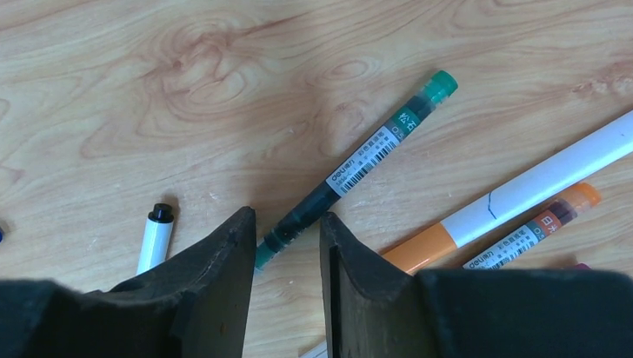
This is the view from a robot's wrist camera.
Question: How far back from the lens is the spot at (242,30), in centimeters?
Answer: Around 13.3 centimeters.

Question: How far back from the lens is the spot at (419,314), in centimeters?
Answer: Around 3.7 centimeters.

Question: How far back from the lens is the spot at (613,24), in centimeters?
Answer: Around 14.0 centimeters.

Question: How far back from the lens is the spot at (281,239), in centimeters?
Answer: Around 14.9 centimeters.

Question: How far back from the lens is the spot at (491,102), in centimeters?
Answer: Around 14.4 centimeters.

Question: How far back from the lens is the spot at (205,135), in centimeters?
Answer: Around 14.2 centimeters.

